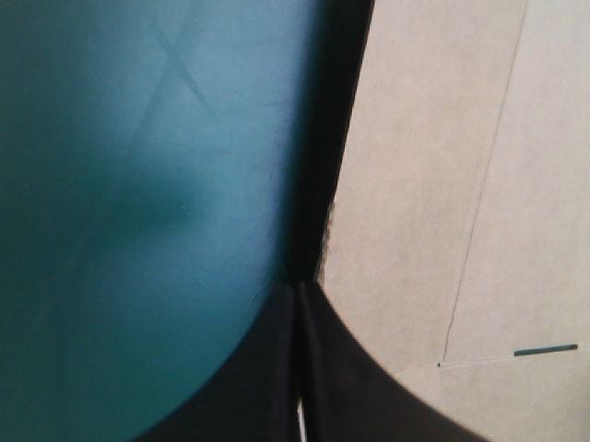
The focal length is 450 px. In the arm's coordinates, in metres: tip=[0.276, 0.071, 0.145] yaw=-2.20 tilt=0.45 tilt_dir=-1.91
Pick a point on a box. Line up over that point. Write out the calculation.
Box: at (442, 184)
Spot straight below the gripper: (221, 241)
Error right in the image ≈ 0.111 m
Error up in the image ≈ 0.010 m
Image right, in the arm's axes = (cos(yaw), sin(yaw)) = (cos(-2.20), sin(-2.20)) = (-0.589, -0.808)
Image up, in the arm's axes = (-sin(yaw), cos(yaw)) = (0.808, -0.589)
Move = error right × image right + error up × image up = 0.111 × (-0.589, -0.808) + 0.010 × (0.808, -0.589) = (-0.057, -0.096) m
Goal = tip + move = (0.276, 0.071) + (-0.057, -0.096) = (0.219, -0.025) m
Distance to move = √((-0.057)² + (-0.096)²) = 0.112 m
Lined up already (within 0.02 m)? 0.112 ≥ 0.02, so no
